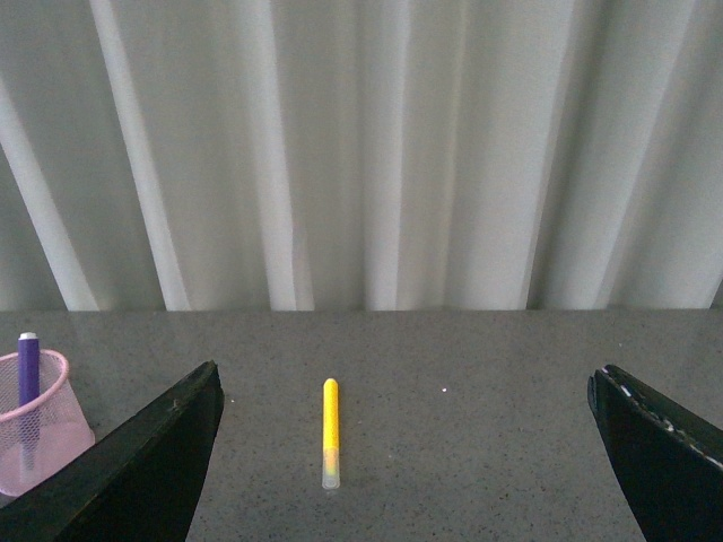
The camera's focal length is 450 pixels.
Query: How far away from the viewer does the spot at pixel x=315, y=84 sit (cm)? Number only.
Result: 52.5
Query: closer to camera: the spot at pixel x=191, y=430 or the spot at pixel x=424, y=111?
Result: spot at pixel x=191, y=430
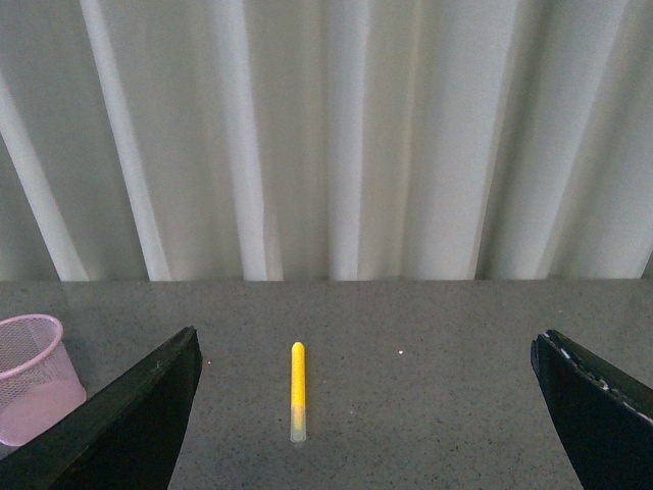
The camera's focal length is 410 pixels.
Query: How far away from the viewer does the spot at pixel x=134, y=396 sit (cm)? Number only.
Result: 7.4
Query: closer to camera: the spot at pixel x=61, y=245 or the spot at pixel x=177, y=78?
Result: spot at pixel x=177, y=78
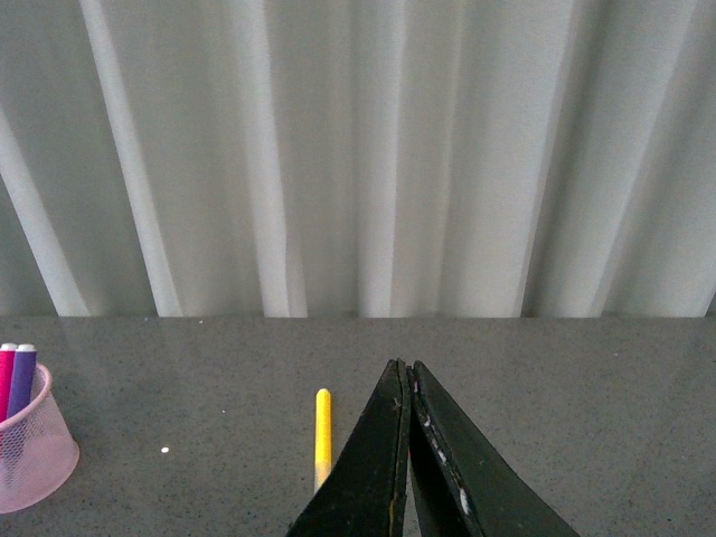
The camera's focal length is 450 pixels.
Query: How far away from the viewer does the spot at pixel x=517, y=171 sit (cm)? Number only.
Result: 52.3
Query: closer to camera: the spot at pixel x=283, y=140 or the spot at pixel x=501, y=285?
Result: spot at pixel x=283, y=140
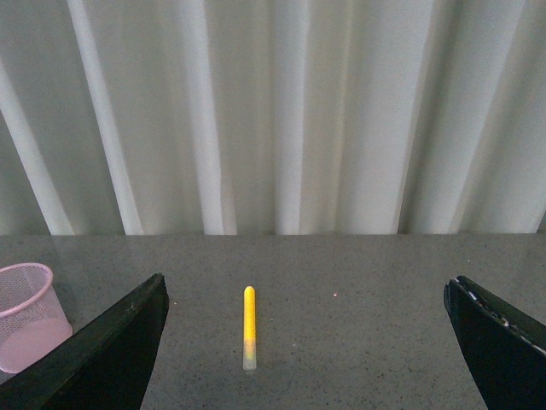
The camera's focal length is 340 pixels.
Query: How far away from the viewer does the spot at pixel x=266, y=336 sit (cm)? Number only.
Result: 43.0
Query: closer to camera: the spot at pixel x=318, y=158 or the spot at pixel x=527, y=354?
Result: spot at pixel x=527, y=354
